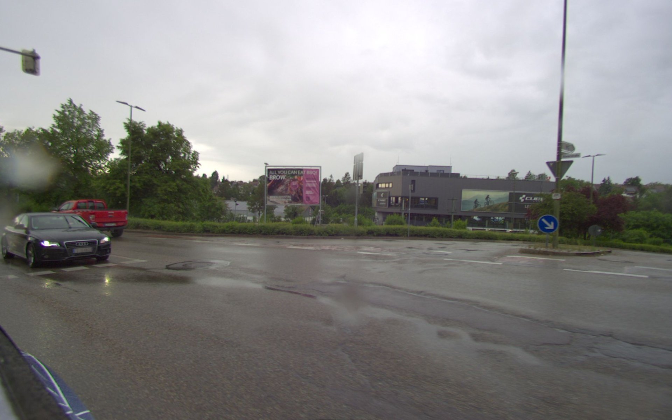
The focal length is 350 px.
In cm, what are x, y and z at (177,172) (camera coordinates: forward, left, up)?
(2594, 1139, 262)

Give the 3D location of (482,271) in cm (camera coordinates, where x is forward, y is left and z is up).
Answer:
(822, -357, -142)

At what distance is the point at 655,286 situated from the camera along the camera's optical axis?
6.38m

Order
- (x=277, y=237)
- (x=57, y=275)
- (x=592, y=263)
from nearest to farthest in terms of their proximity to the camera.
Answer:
(x=57, y=275)
(x=592, y=263)
(x=277, y=237)

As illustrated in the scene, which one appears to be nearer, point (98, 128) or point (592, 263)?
point (592, 263)

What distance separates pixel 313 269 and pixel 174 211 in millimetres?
11336

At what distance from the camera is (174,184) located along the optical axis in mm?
24926

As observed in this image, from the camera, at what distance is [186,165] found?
25.2 m

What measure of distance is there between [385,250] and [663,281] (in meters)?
7.24

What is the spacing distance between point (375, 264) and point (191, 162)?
2125 cm

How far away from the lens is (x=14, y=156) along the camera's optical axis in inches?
1280

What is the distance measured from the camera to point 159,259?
10642 millimetres

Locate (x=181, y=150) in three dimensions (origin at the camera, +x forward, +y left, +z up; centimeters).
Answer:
(2809, 1204, 457)

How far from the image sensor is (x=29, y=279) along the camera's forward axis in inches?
296

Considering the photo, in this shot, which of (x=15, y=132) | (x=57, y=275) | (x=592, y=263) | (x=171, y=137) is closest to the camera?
(x=57, y=275)

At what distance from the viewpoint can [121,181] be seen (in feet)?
77.9

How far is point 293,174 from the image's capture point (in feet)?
65.8

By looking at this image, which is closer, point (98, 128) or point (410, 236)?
point (410, 236)

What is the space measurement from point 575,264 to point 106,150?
3154cm

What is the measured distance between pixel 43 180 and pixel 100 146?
4417 millimetres

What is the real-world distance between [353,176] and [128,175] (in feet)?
49.9

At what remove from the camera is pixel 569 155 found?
12059mm

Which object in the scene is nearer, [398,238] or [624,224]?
[398,238]
